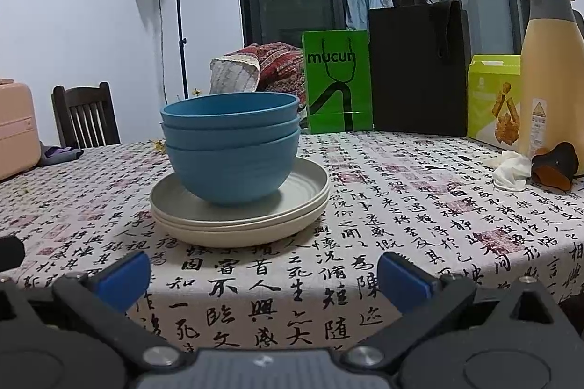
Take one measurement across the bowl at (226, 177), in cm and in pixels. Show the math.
True span ≈ 12.0 cm
Edge pixels: (178, 177), (293, 164)
Apparent span = √((293 − 178)² + (177 − 164)²) = 116 px
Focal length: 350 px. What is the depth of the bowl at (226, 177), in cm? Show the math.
Depth = focal length × true span / apparent span = 350 × 12.0 / 116 = 36.2 cm
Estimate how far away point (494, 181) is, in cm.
41.6
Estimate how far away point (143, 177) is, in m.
0.615
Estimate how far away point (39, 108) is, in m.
1.059
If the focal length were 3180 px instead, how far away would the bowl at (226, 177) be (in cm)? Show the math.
Depth = focal length × true span / apparent span = 3180 × 12.0 / 116 = 329.0 cm
